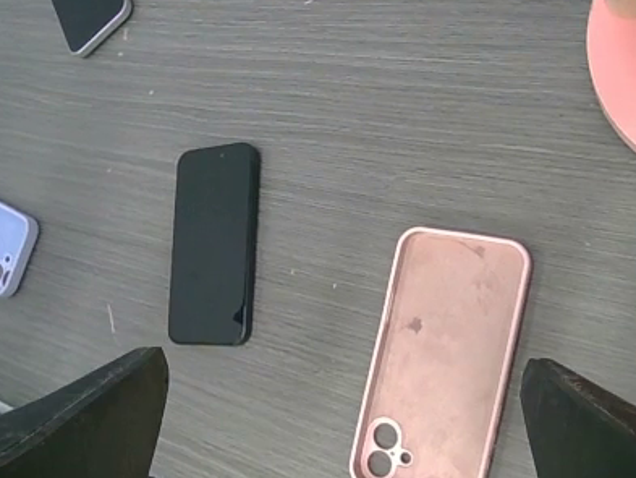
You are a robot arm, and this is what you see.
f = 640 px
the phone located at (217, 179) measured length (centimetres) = 14.5
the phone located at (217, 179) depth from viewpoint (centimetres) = 46.5
